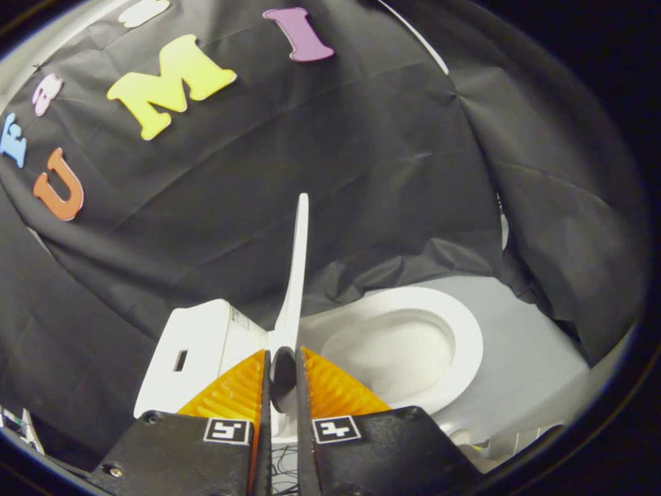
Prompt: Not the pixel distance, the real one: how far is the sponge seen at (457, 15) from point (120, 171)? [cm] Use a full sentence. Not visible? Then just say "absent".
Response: absent

Prompt: Work out how far point (473, 235) is from the black cloth wall seen at (369, 164). [cm] Use a full sentence. Not visible? Then just say "absent".
Response: The segment joining point (473, 235) and the black cloth wall seen at (369, 164) has a length of 58.5 centimeters.

Prompt: Please tell me the depth of point (342, 271) as seen from the camera. [cm] Use a full sentence.
Response: In this image, the depth of point (342, 271) is roughly 120.5 centimeters.

Prompt: Would point (436, 138) be more than 200 centimeters from the camera in this shot? True or false?
Response: false

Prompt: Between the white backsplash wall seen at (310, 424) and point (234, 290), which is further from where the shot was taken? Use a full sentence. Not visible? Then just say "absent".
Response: absent

